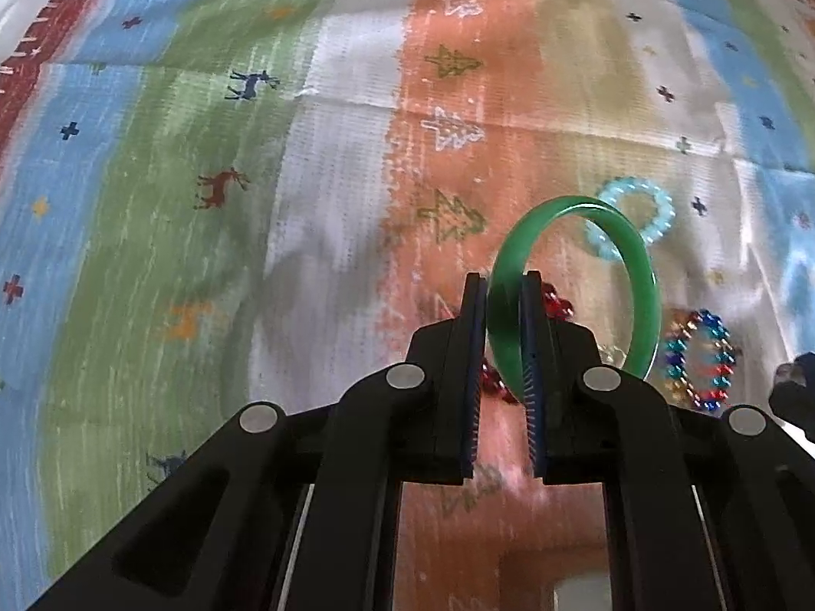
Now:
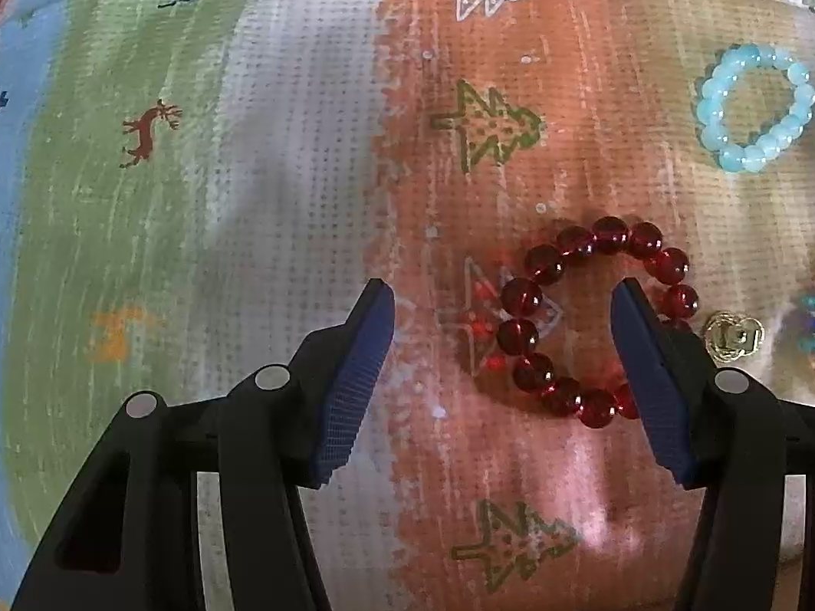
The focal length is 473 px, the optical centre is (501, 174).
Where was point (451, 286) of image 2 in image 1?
[426, 309]
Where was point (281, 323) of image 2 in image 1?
[320, 325]
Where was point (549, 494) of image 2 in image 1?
[484, 447]
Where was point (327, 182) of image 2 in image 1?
[352, 241]
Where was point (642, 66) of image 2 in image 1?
[551, 190]
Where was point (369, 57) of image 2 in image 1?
[379, 166]
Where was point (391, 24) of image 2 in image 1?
[394, 146]
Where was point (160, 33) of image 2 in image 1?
[228, 118]
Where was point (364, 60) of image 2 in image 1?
[376, 168]
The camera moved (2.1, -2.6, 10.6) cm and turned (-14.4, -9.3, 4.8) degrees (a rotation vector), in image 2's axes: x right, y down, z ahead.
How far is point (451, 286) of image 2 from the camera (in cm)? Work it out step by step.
In image 1: (426, 309)
Lens distortion: small
Without the rotation = (426, 309) rotated by (14.4, 9.3, -4.8) degrees = (511, 188)
Shift in y = 188 − 286 = -98 px
Pixels from centre = 188 − 174 = 14 px
Depth = (focal length × move down − pixels from centre × move ahead) / shift = (473 × (-2.6) − 14 × 10.6) / (-98) = (-1229.8 − 148.4) / (-98) = -1378.2 / (-98) = 14.1 cm
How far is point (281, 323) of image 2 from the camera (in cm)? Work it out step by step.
In image 1: (320, 325)
Lens distortion: too large to triangulate
Depth ≈ 13.7 cm
